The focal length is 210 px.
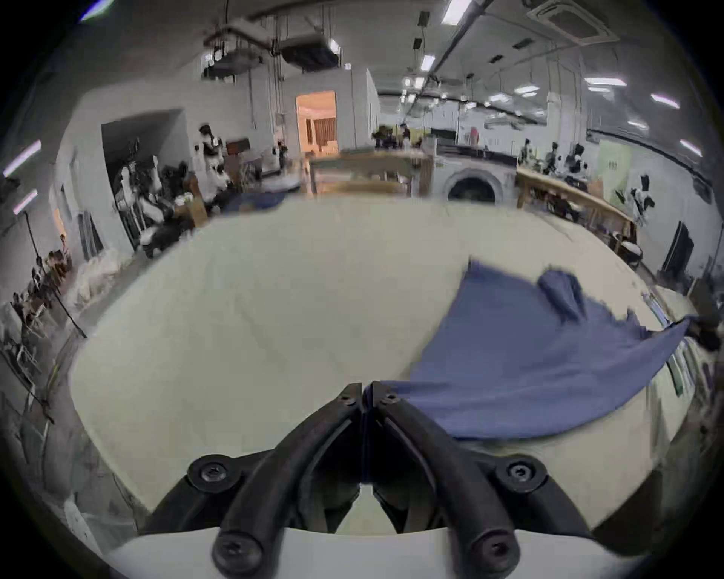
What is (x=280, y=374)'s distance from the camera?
0.243 m

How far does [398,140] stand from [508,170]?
1.610 meters

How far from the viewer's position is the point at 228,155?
140.02 inches

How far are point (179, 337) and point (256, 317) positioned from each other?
156 mm

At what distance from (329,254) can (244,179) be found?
436.7 cm

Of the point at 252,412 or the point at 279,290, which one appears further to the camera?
the point at 279,290

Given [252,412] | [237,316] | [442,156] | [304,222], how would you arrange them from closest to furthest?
[252,412], [237,316], [304,222], [442,156]

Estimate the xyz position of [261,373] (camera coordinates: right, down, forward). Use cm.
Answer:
(-12.8, 10.6, 24.2)

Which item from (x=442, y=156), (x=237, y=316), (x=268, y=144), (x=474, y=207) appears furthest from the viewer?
(x=268, y=144)

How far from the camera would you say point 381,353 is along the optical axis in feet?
0.883

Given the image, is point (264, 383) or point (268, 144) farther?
point (268, 144)

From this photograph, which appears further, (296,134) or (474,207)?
(296,134)

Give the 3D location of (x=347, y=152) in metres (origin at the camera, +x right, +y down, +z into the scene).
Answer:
(-0.103, -0.967, 1.309)

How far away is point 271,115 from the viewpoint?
3984 mm

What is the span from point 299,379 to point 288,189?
12.516 feet

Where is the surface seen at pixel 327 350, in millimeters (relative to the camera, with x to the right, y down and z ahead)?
(-46, 79, 273)

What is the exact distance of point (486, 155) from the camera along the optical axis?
40.35 inches

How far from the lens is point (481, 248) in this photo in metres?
0.497

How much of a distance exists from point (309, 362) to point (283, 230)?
0.462 metres

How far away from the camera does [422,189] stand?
4.514 ft

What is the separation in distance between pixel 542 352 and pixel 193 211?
10.653 feet

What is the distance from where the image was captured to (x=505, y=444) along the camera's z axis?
0.434ft

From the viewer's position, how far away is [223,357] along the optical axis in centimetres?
25.6
